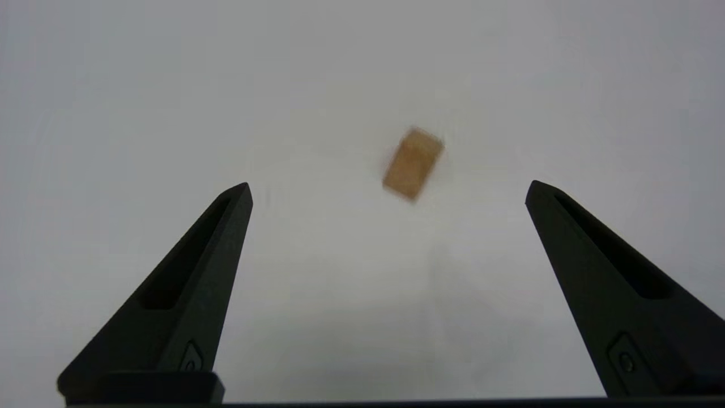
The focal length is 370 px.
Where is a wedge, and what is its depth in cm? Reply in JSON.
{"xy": [413, 164], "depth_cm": 22.9}
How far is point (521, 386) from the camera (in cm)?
22.1
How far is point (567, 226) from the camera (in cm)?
9.8
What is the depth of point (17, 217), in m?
0.237
